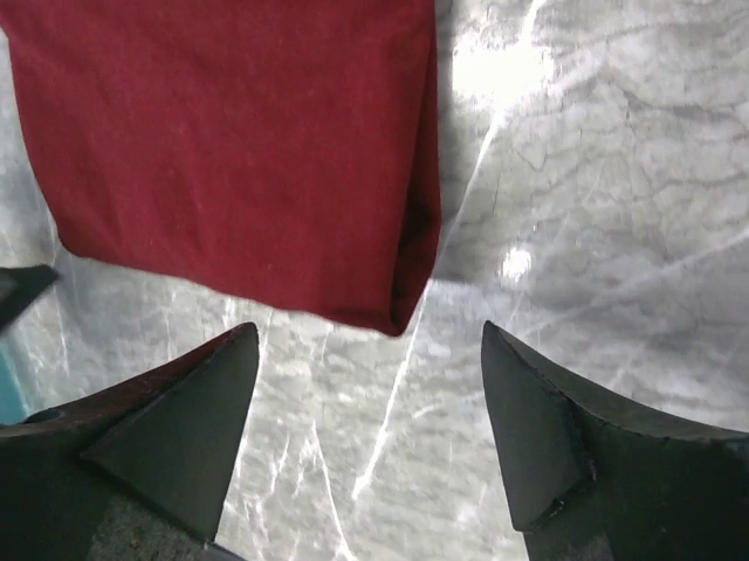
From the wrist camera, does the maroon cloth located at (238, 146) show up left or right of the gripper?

left

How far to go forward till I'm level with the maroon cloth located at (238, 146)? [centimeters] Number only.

8.3

